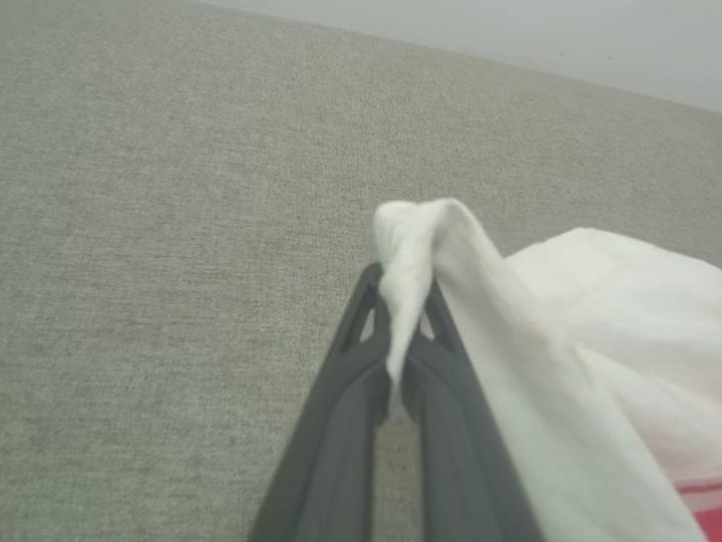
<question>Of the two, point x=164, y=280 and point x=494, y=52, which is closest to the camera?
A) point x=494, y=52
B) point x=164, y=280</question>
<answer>B</answer>
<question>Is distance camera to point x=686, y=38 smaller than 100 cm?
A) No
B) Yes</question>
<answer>B</answer>
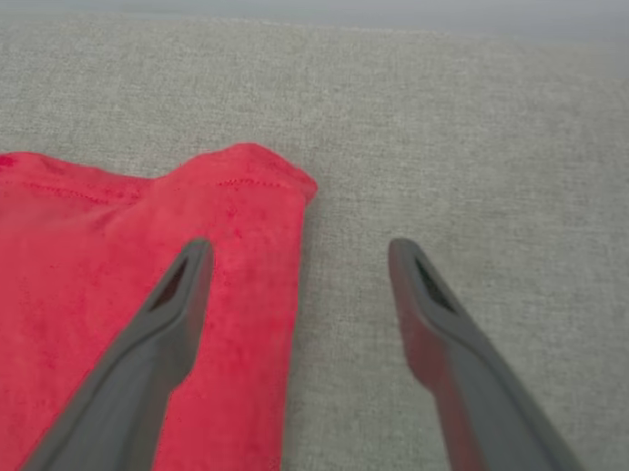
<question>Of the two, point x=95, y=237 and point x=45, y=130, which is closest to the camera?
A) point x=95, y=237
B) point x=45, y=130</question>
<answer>A</answer>
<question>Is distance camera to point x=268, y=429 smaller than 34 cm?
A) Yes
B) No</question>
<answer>A</answer>
